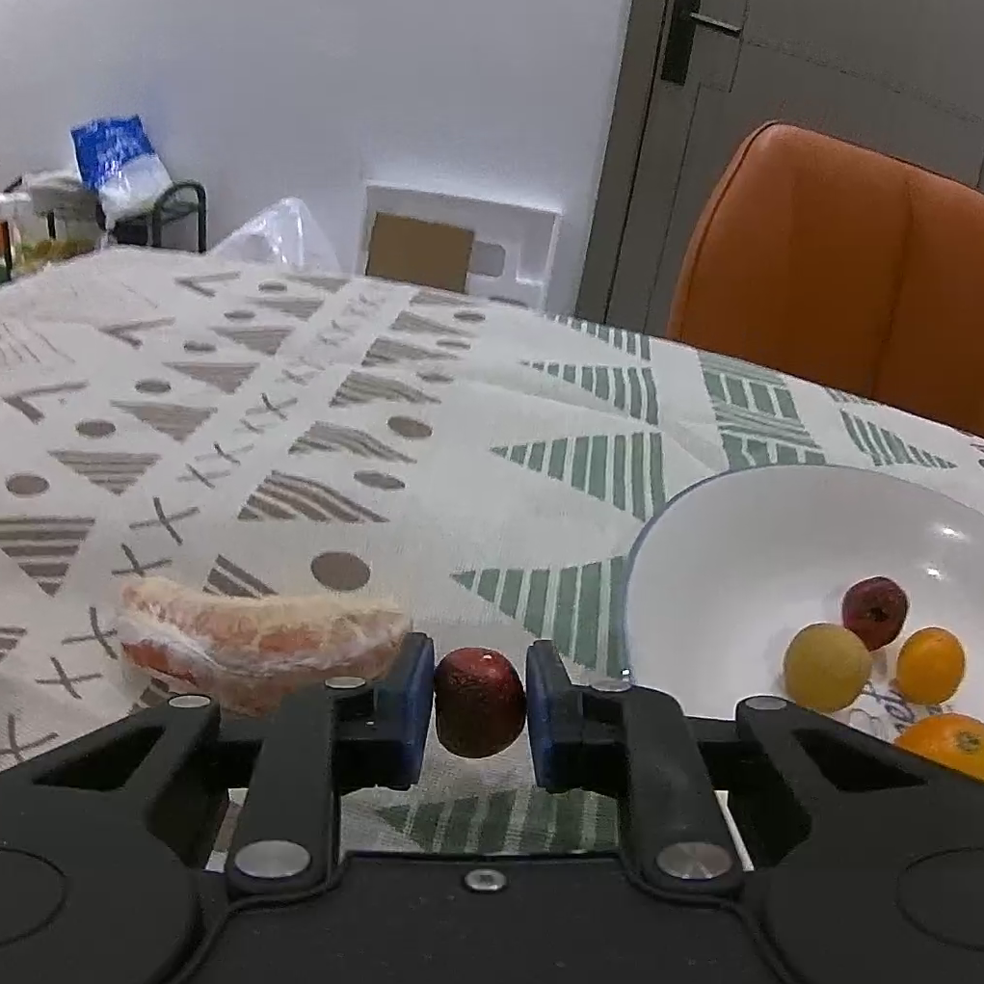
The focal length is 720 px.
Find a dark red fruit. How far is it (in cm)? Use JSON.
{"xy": [477, 689], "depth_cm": 11.9}
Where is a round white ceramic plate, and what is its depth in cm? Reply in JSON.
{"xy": [745, 559], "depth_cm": 22.6}
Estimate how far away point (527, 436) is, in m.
0.309
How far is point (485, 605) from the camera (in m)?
0.219
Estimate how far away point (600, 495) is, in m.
0.278
